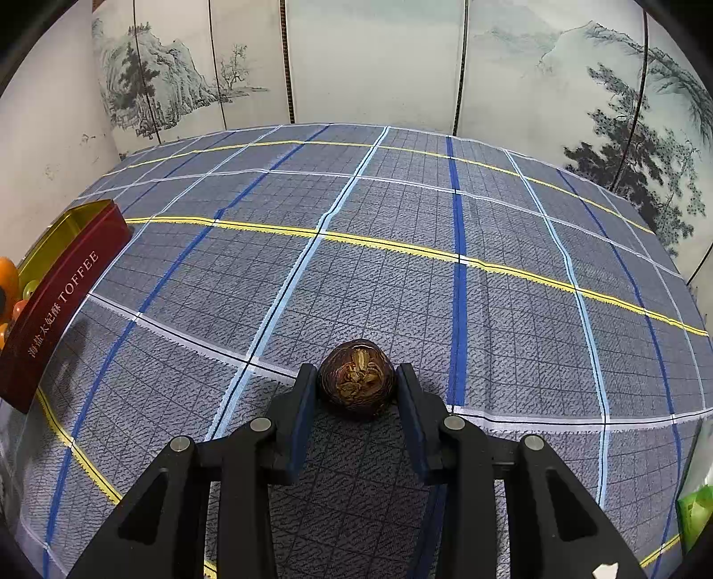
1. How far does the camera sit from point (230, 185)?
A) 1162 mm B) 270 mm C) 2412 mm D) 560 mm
B) 270 mm
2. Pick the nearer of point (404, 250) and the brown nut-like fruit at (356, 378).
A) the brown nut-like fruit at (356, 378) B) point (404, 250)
A) the brown nut-like fruit at (356, 378)
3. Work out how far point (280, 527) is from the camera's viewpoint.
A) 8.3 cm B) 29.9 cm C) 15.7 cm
A) 8.3 cm
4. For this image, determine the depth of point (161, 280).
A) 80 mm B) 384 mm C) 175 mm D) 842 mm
C) 175 mm
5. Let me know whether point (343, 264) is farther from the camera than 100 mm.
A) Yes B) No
A) Yes
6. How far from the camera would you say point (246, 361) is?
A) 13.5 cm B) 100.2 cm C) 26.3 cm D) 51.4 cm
A) 13.5 cm
